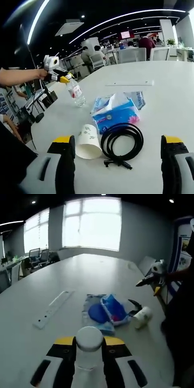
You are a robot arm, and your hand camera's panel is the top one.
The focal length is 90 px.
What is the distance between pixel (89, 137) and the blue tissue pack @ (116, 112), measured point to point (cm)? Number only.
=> 11.1
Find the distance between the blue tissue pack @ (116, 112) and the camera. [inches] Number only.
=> 9.9
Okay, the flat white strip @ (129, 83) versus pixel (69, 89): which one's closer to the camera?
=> pixel (69, 89)
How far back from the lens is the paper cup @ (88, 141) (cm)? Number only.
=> 17.7
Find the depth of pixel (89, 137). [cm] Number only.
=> 19.3
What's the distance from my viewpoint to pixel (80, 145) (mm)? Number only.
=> 173
